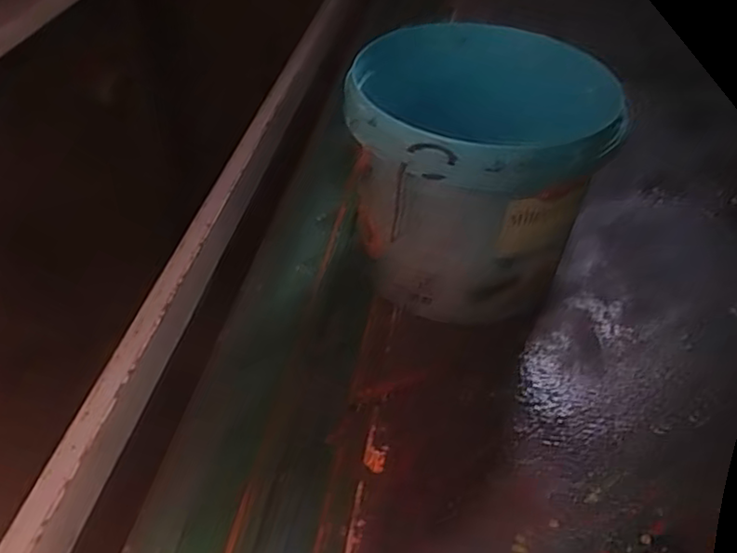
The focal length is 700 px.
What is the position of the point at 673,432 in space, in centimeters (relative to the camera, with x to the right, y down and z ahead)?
(19.6, 10.0, 44.9)

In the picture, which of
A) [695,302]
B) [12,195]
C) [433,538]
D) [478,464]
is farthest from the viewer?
[12,195]

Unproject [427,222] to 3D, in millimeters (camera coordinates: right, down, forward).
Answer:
(38, -34, 449)

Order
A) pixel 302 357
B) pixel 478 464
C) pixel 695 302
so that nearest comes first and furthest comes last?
pixel 478 464
pixel 302 357
pixel 695 302

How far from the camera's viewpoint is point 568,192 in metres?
0.445

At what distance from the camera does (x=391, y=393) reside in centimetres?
45.9

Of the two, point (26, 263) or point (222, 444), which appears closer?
point (222, 444)

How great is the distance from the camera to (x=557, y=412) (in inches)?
18.02

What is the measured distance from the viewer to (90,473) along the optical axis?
384mm

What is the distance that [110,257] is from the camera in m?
1.458

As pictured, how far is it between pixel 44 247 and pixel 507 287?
4.051 ft

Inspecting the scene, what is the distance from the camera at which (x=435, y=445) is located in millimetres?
433

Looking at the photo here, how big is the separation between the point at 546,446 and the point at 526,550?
0.243 feet

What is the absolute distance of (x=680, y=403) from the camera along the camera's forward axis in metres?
0.469

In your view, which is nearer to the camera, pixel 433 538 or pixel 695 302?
pixel 433 538

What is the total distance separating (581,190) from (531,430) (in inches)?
6.17

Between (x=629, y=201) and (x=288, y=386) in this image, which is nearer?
(x=288, y=386)

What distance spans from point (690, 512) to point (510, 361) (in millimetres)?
142

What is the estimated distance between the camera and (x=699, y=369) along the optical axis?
497 mm

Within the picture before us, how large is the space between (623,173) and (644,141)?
5.9 centimetres

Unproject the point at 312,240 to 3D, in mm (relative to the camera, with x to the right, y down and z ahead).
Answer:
(-49, -31, 603)

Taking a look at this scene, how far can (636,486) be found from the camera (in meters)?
0.419

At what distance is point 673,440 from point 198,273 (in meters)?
0.333
